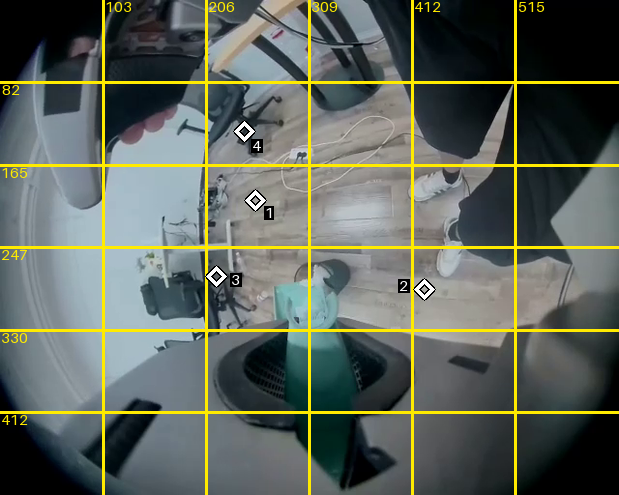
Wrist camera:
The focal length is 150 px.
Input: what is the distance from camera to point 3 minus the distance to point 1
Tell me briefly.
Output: Roughly 0.67 metres.
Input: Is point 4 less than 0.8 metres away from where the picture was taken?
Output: No.
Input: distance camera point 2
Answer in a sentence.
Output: Point 2 sits about 0.62 metres away.
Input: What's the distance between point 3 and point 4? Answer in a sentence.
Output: I get 1.99 metres.
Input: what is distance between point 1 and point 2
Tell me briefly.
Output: 1.49 metres
